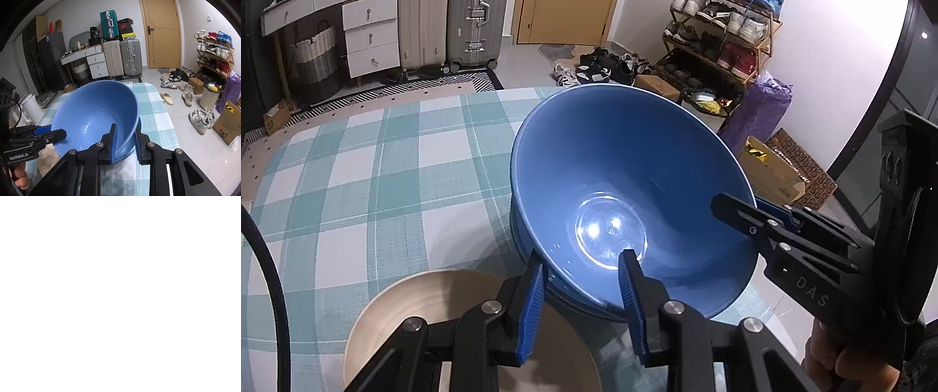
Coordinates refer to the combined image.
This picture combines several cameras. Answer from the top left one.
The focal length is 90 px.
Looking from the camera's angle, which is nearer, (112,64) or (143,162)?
(143,162)

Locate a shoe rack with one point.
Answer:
[215,54]

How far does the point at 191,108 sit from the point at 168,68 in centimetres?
177.1

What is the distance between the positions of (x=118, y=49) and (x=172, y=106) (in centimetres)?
144.0

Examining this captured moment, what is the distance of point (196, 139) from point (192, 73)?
159.3cm

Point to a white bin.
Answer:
(209, 96)

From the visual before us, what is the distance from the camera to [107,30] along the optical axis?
4.531 feet

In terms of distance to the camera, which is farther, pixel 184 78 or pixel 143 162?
pixel 184 78

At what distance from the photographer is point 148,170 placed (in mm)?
203

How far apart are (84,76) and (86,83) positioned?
7.00 inches

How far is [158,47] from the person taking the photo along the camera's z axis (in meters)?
2.02

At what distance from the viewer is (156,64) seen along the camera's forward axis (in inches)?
92.27

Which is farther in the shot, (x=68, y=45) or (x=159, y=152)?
(x=68, y=45)

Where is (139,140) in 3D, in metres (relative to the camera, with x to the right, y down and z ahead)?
(0.014, 0.035, 0.083)

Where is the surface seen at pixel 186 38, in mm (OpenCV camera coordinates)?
(1662, -1772, 1598)

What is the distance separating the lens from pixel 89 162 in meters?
0.05

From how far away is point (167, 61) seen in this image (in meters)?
2.25

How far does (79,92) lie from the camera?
189 millimetres

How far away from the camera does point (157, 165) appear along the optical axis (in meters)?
0.05

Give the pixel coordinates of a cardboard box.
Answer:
(226, 126)
